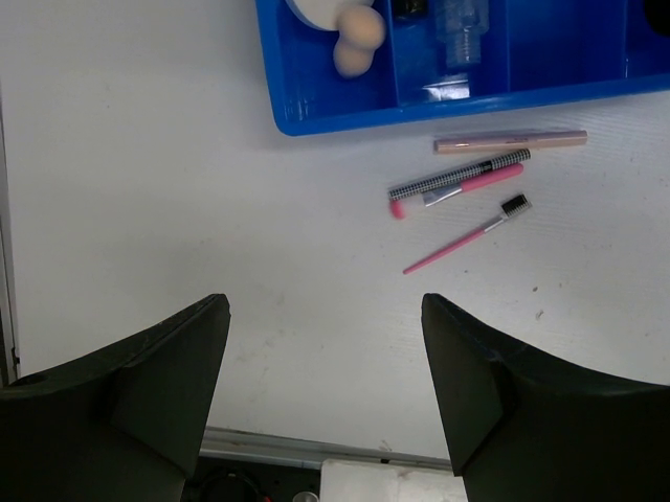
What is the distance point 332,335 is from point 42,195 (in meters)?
0.32

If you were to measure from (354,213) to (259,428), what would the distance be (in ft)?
0.85

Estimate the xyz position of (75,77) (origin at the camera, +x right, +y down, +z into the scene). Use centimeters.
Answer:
(-24.2, -16.6, 37.5)

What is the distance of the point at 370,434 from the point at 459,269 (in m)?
0.21

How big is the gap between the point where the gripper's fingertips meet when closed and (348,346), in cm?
28.5

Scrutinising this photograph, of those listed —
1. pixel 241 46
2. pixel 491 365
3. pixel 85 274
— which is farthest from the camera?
pixel 85 274

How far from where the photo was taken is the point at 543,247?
389 millimetres

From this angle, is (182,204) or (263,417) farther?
(263,417)

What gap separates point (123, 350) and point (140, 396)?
0.042 feet

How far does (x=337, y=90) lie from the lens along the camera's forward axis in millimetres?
362

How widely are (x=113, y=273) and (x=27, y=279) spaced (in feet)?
0.31

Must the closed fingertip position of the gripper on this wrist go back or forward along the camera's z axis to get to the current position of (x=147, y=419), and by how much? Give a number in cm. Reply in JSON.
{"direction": "back", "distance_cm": 6.2}

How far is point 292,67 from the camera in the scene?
1.136 ft

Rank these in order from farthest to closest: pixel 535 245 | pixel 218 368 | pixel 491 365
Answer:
pixel 535 245, pixel 218 368, pixel 491 365

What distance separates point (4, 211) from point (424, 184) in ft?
1.37

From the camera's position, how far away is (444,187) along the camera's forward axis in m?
0.38

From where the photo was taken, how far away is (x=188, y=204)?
39.7cm

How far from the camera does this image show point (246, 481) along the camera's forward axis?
0.45 m

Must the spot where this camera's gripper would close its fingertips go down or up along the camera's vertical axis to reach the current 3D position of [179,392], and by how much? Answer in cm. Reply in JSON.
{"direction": "down", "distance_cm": 1.9}

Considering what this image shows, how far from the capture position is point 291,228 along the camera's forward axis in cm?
39.7

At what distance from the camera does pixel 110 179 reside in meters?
0.40

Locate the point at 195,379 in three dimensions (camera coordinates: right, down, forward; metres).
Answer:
(-0.041, 0.035, 0.116)

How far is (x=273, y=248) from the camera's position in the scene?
403 millimetres

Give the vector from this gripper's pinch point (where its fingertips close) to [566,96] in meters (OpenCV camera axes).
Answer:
(0.164, -0.127, 0.130)

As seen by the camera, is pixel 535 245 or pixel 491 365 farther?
pixel 535 245

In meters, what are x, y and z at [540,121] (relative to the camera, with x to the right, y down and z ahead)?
(0.180, -0.120, 0.362)

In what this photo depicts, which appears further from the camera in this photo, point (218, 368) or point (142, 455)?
point (218, 368)
